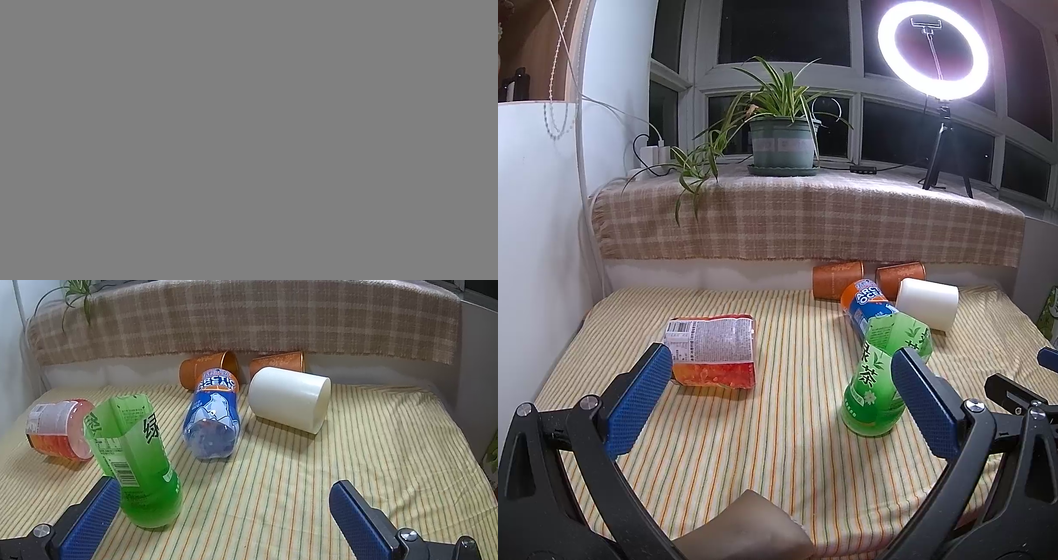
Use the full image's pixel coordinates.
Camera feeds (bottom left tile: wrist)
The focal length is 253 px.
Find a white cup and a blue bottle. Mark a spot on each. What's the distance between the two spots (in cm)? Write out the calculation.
White cup: at (288, 399), depth ≈ 30.3 cm
Blue bottle: at (213, 419), depth ≈ 27.0 cm
Offset in the image plane ≈ 9.4 cm
Depth offset = 30.3 − 27.0 = 3.3 cm
Straight-line distance = √(offset in the image plane² + depth offset²) = √(9.4² + 3.3²) = 10.0 cm
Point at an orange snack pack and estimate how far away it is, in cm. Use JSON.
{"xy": [61, 427], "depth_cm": 26.7}
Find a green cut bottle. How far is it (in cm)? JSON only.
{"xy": [135, 460], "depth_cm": 17.7}
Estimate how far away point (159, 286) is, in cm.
38.9
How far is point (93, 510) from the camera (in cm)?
7.9
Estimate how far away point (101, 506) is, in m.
0.086
